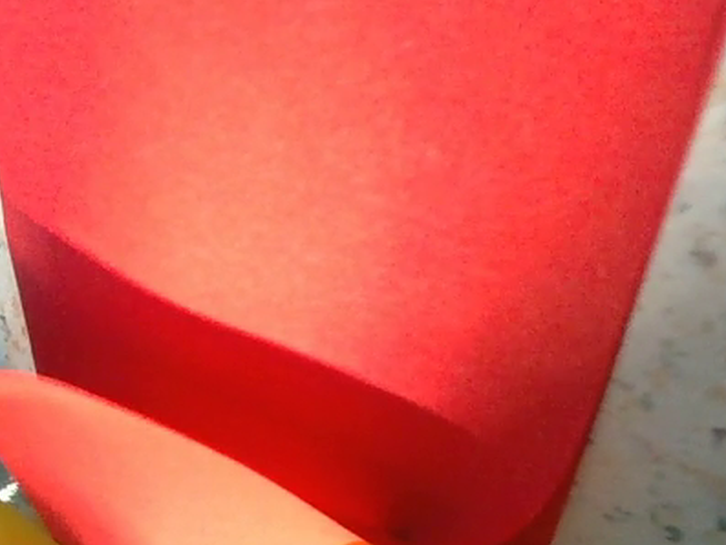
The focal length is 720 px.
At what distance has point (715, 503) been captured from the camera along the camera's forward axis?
6.3cm

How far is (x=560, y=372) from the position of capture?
69 millimetres

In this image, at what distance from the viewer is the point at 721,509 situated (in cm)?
6.3

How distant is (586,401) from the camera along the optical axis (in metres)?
0.068

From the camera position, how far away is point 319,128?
7.7 centimetres

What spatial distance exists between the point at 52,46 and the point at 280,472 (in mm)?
65

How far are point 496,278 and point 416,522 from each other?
0.117 ft

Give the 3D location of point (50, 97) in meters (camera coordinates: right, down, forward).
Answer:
(-0.043, -0.024, 0.102)

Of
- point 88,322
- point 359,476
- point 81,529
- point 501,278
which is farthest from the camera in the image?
point 81,529

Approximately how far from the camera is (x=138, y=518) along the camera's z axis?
0.126 metres

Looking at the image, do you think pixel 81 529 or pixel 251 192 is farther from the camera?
pixel 81 529

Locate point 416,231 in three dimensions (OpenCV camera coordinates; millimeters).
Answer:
(5, -4, 74)

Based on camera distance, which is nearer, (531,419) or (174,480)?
(531,419)

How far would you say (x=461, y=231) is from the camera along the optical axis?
0.233 ft

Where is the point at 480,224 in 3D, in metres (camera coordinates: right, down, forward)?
(0.011, -0.005, 0.069)

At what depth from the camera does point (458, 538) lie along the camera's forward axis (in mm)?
85

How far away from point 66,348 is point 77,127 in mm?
41

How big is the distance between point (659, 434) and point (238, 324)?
2.13 inches

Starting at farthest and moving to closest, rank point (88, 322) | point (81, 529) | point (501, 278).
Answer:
1. point (81, 529)
2. point (88, 322)
3. point (501, 278)

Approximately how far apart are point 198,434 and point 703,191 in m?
0.081

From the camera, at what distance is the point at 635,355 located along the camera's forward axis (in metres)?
0.063
